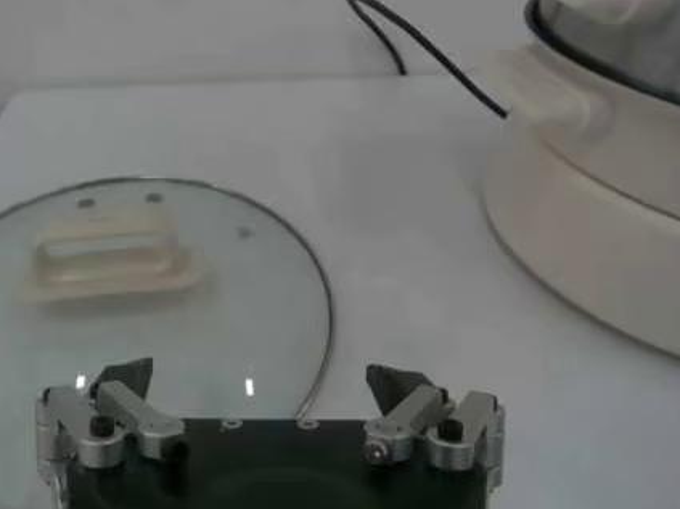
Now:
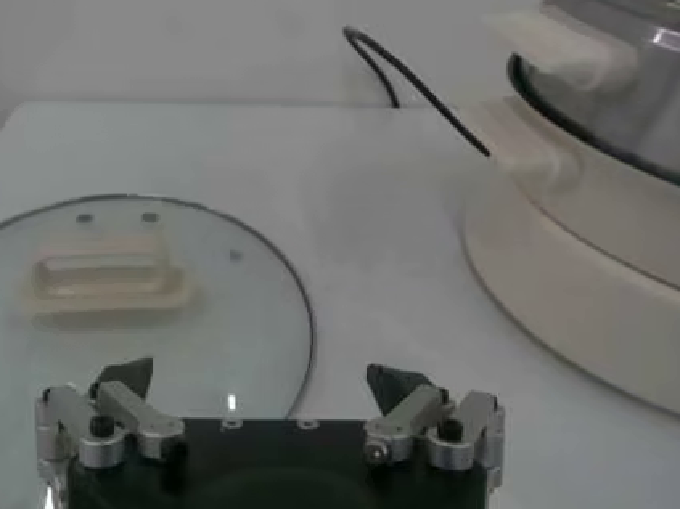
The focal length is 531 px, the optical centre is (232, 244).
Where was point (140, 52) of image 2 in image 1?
[135, 31]
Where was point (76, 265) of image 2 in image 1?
[78, 249]
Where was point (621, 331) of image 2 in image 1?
[663, 287]
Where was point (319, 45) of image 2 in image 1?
[320, 13]
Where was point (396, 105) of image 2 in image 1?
[403, 72]
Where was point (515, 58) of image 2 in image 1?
[533, 3]
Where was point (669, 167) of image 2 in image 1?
out of view
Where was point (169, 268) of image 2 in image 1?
[176, 248]
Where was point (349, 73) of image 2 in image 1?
[353, 41]
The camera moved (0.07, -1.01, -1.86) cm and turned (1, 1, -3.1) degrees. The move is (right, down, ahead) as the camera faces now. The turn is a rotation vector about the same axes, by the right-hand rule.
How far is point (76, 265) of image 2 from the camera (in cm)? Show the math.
Match in image 1: (78, 249)
Lens distortion: small
Without the rotation = (78, 249) rotated by (-1, -1, 3.1) degrees = (68, 250)
Disparity in y = 250 − 265 = -15 px
Pixels from centre = 250 − 244 = 6 px
Depth = (focal length × move down − pixels from centre × move ahead) ÷ disparity = (531 × (-1.01) − 6 × (-1.86)) ÷ (-15) = (-536.31 − (-11.16)) ÷ (-15) = -525.15 ÷ (-15) = 35.0 cm
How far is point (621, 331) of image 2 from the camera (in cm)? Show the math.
Match in image 1: (663, 287)
Lens distortion: small
Without the rotation = (663, 287) rotated by (-1, -1, 3.1) degrees = (646, 318)
Disparity in x = 646 − 621 = 25 px
Pixels from centre = 646 − 232 = 414 px
Depth = (focal length × move right − pixels from centre × move ahead) ÷ disparity = (531 × 0.07 − 414 × (-1.86)) ÷ 25 = (37.17 − (-770.04)) ÷ 25 = 807.21 ÷ 25 = 32.3 cm
